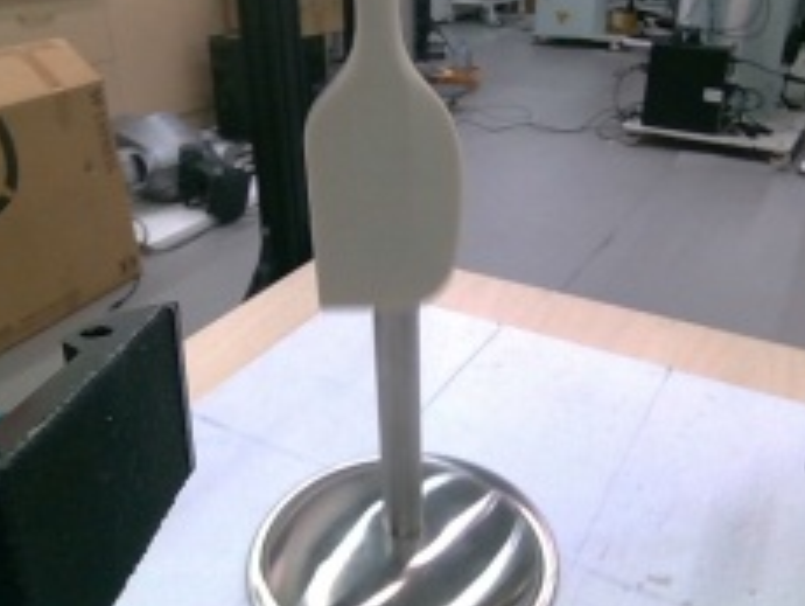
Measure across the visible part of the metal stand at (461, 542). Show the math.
Physical span ≈ 13.2 cm
Edge pixels: (330, 472), (553, 591)
Span in pixels = sqrt((553 - 330)^2 + (591 - 472)^2) = 253 px
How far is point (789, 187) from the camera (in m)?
2.68
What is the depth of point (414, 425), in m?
0.33
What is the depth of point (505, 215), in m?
2.47
